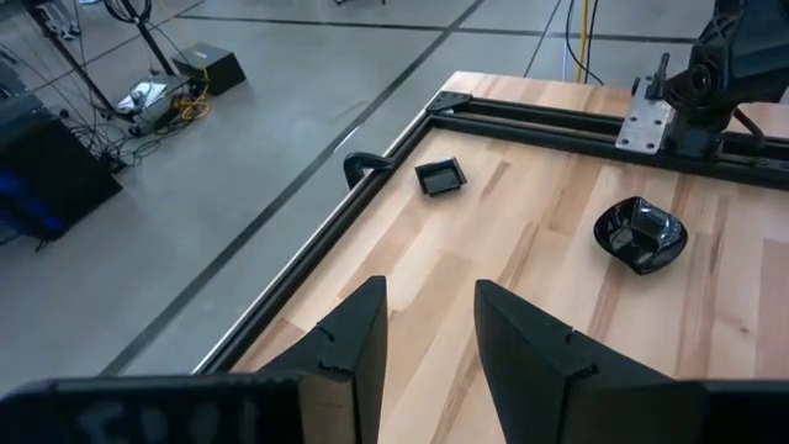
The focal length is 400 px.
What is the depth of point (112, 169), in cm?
248.5
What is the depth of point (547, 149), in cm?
57.7
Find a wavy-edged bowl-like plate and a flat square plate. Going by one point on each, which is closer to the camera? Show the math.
Wavy-edged bowl-like plate: at (641, 232), depth: about 42.5 cm
Flat square plate: at (440, 176), depth: about 56.9 cm
Depths: 42.5 < 56.9
Closer: wavy-edged bowl-like plate
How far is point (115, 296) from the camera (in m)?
1.788
